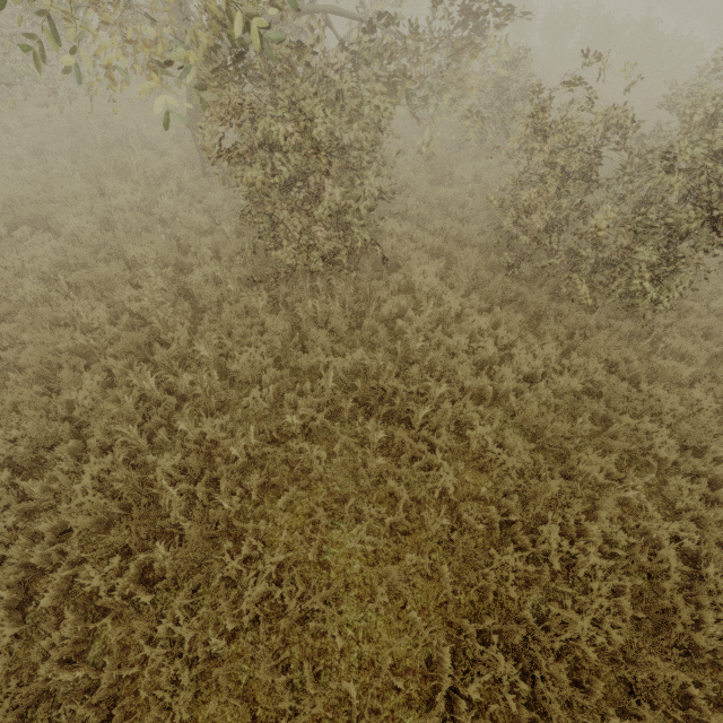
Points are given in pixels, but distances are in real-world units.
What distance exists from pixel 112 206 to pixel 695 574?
12.0 m

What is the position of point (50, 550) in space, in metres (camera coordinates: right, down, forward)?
(-3.73, 2.27, 4.33)

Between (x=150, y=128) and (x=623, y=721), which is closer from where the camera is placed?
(x=623, y=721)

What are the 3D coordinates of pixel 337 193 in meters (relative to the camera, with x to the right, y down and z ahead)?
(-0.31, -2.15, 4.62)

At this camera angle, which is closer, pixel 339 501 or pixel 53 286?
pixel 339 501

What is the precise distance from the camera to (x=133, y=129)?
10312 mm

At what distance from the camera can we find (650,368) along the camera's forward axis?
611 centimetres

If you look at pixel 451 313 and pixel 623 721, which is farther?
pixel 451 313

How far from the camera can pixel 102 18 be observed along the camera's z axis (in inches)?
146

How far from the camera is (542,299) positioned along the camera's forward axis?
280 inches

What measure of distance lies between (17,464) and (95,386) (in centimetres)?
145

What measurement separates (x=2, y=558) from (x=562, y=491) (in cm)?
704

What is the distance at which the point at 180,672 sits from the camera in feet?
12.3

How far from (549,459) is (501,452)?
1.01 meters

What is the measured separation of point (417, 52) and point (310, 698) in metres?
10.3

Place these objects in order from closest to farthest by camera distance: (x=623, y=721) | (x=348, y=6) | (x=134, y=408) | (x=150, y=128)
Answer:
1. (x=623, y=721)
2. (x=134, y=408)
3. (x=150, y=128)
4. (x=348, y=6)

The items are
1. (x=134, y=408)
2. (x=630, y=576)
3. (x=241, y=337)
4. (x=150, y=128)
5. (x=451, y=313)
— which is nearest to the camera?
(x=630, y=576)

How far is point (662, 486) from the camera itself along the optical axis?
5.33 meters

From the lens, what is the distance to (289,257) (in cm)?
605

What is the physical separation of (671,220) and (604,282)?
1.78 m

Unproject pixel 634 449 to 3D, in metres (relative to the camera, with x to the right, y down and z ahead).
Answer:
(4.15, 1.33, 5.50)

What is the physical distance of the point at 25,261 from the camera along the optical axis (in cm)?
698

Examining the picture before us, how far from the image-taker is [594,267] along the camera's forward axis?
6457mm
